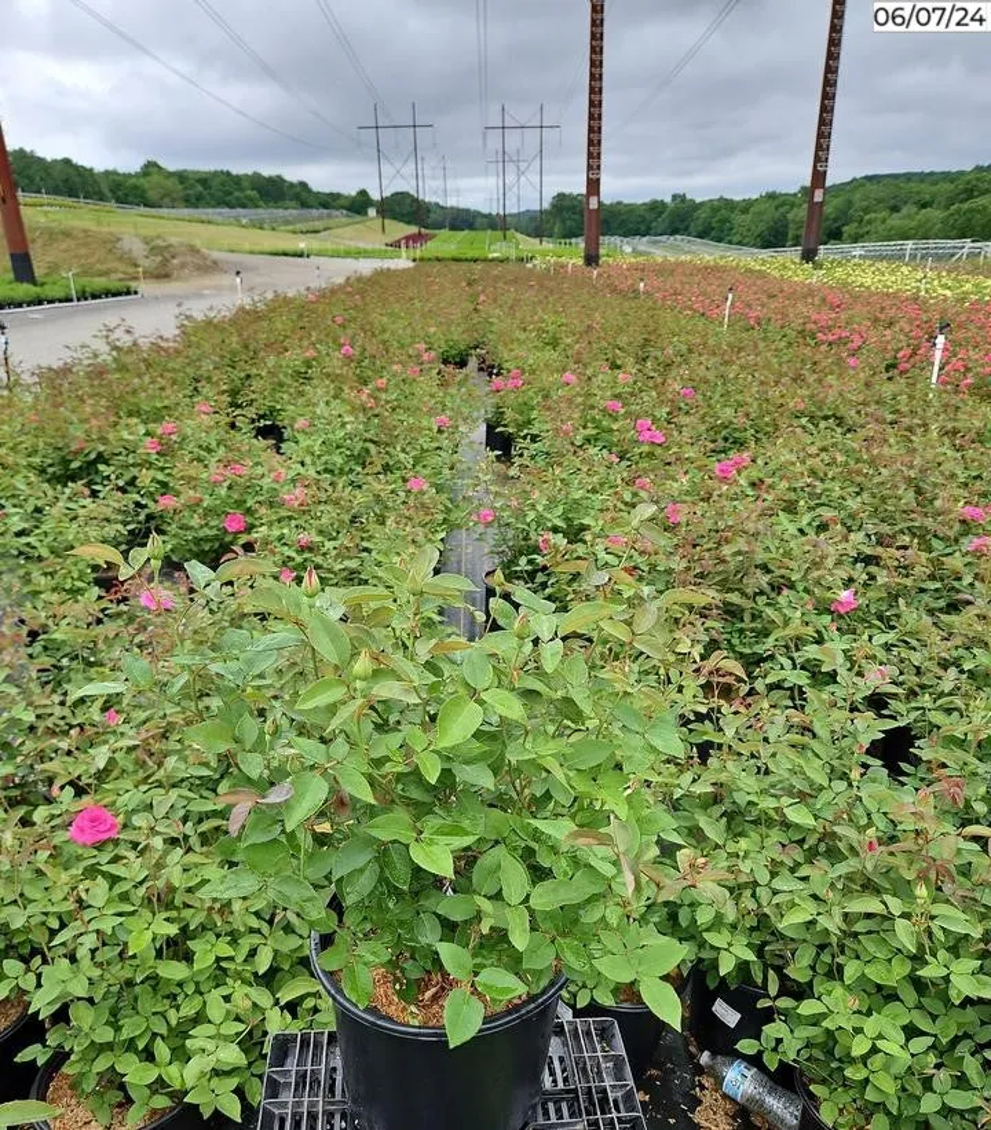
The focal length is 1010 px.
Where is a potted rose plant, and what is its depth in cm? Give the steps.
Location: (442, 822)
Endpoints: (359, 587), (533, 1099)
Span in pixels = √((533 - 359)² + (1099 - 587)²) = 541 px
True span ≈ 52.0 cm
Depth = focal length · true span / span in pixels = 1010 · 52.0 / 541 = 97.1 cm
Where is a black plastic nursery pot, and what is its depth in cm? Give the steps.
Location: (639, 1027)
Endpoints: (621, 1037), (693, 990)
Span in pixels = √((693 - 621)² + (1037 - 990)²) = 86 px
True span ≈ 12.1 cm
Depth = focal length · true span / span in pixels = 1010 · 12.1 / 86 = 142.1 cm
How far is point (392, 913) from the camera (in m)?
0.97
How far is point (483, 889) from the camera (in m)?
0.94
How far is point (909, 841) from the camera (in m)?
1.21
